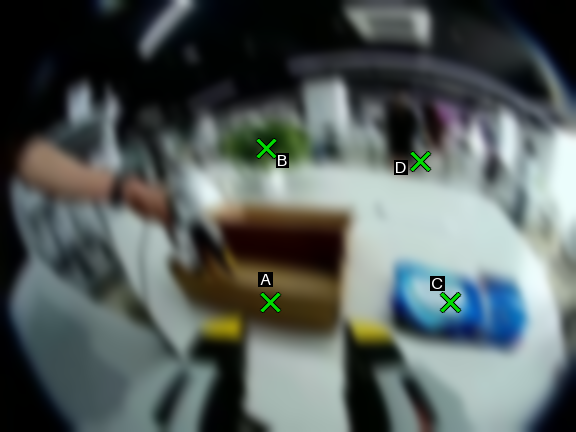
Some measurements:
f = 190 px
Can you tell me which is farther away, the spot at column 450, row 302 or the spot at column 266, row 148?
the spot at column 266, row 148
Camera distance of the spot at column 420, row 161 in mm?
2321 millimetres
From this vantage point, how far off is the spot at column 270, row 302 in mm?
239 millimetres
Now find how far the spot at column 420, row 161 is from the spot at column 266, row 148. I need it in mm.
2737 millimetres
